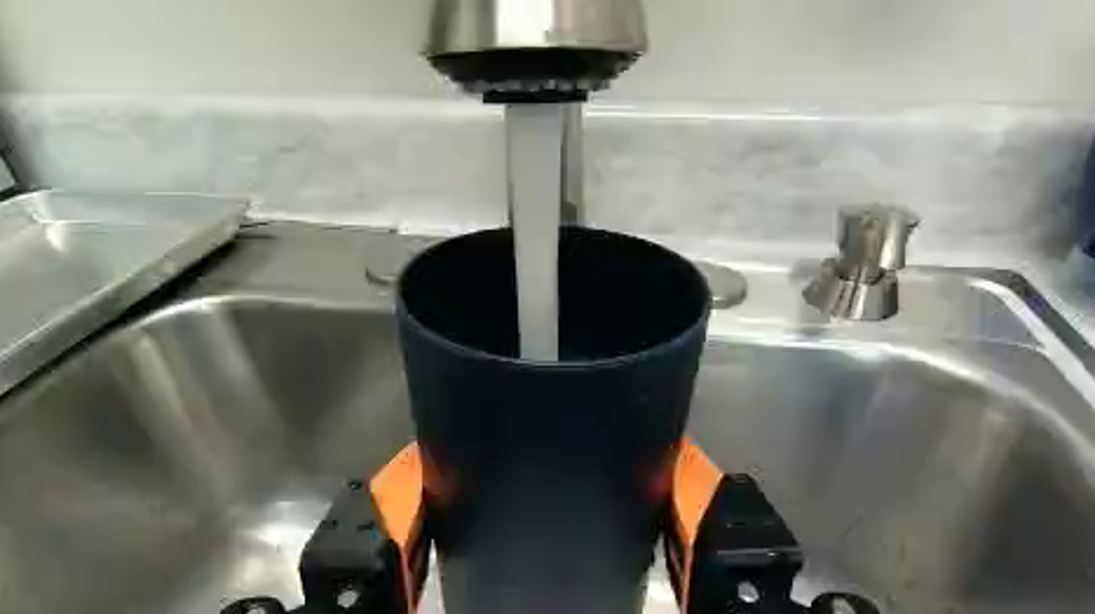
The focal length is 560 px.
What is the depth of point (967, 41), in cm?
35.0
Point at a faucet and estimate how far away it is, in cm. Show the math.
Pixel: (852, 287)
Endpoints: (846, 317), (873, 205)
Size in the image = √((873 - 846)² + (317 - 205)²) = 115 px
Real size ≈ 6.5 cm
Depth = focal length · real size / size in the image = 560 · 6.5 / 115 = 31.7 cm
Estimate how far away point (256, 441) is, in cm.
41.7
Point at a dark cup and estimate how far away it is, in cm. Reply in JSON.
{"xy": [549, 460], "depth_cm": 11.2}
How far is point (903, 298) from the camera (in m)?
0.346
